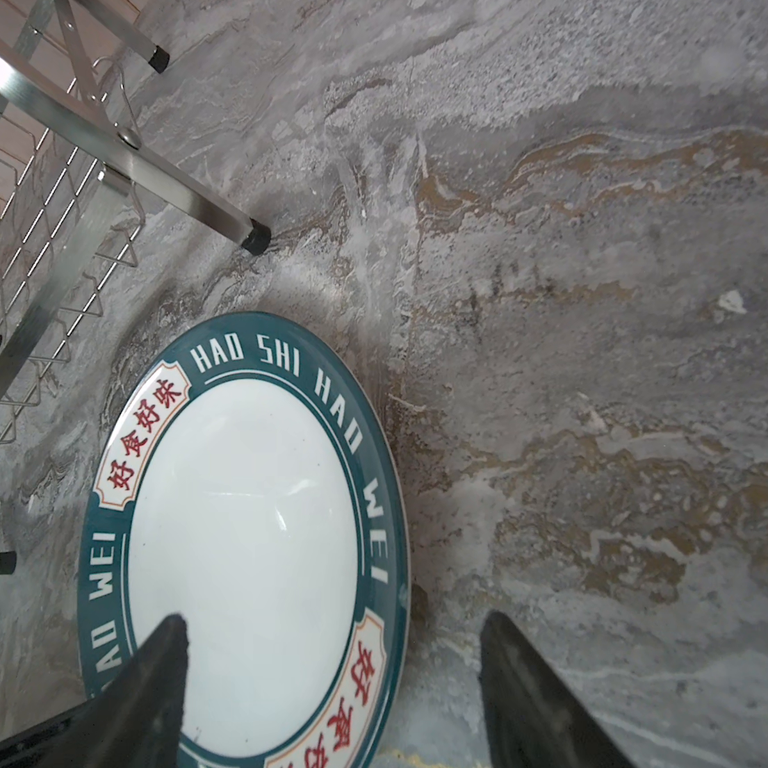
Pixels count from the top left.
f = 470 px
Horizontal side of the fingertips where the lettered-rim plate at <246, 345> appears: left
camera-frame move from the dish rack at <93, 153> to the lettered plate at <246, 518>: 5.7 cm to the right, 14.5 cm down and 2.3 cm forward
Looking at the image, the lettered-rim plate at <246, 345> is positioned relative to the dish rack at <93, 153> in this vertical direction: down.
